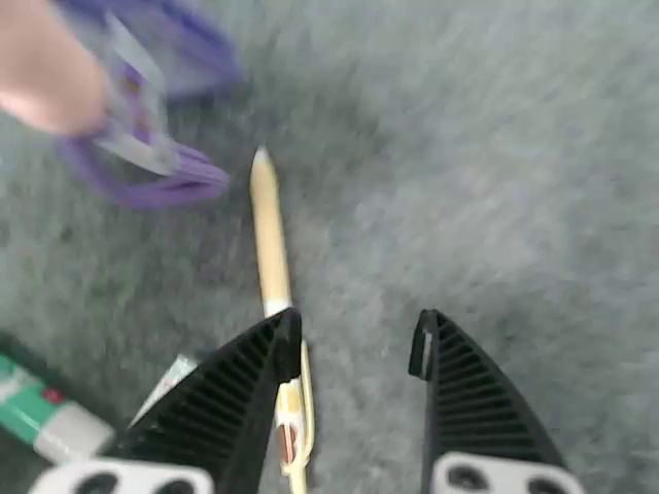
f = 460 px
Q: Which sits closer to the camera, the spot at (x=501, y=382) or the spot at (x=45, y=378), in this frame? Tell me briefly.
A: The spot at (x=501, y=382) is closer.
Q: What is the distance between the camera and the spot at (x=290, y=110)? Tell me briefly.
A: Looks like 22.4cm.
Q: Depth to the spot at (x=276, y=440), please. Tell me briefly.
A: 18.9cm, roughly.
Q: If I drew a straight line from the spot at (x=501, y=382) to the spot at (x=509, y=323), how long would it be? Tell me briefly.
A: ~10.7cm
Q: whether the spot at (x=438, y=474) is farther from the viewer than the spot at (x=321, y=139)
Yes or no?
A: no
